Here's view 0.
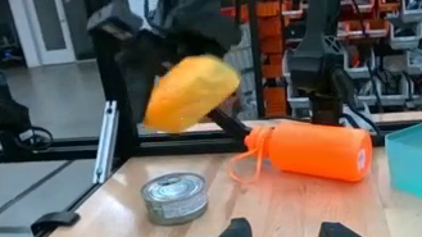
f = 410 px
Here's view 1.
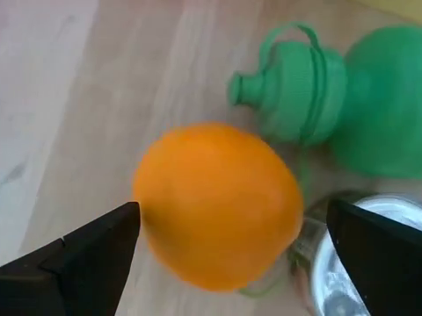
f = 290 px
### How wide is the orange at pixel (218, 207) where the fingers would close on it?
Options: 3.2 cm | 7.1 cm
7.1 cm

